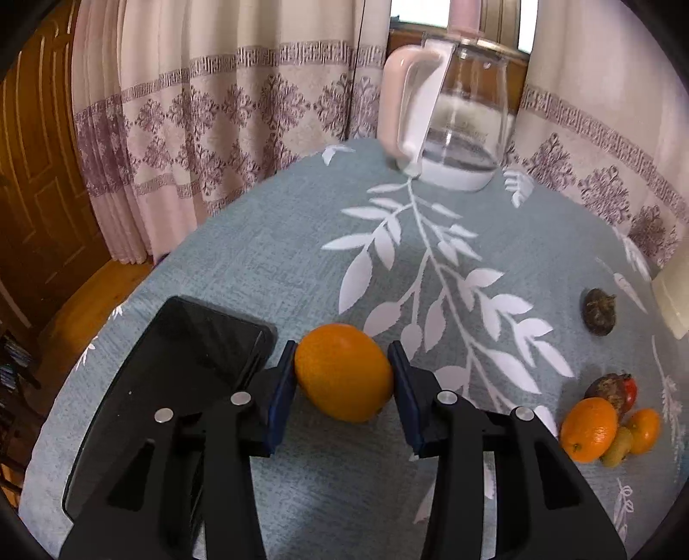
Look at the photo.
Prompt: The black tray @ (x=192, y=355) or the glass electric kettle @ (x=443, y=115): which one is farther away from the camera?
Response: the glass electric kettle

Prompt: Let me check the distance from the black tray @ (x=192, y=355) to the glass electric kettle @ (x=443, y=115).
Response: around 32.4 centimetres

